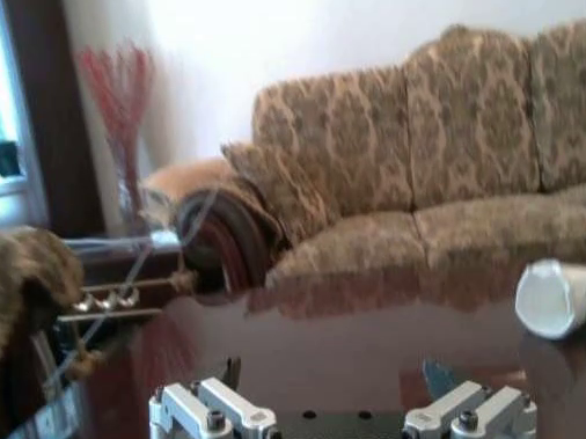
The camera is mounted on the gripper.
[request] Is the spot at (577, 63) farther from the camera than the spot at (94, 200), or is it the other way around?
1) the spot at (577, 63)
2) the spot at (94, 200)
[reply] 2) the spot at (94, 200)
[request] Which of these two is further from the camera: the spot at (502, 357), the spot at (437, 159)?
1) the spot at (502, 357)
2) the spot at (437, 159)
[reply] 2) the spot at (437, 159)
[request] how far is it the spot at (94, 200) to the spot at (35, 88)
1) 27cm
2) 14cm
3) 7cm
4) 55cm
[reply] 4) 55cm
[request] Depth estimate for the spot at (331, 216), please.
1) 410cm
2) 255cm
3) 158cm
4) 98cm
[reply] 3) 158cm
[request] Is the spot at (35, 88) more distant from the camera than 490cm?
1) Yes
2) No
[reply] 2) No
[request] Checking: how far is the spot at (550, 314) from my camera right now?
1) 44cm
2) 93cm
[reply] 1) 44cm
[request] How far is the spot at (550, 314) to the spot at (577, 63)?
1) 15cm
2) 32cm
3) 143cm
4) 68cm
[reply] 3) 143cm
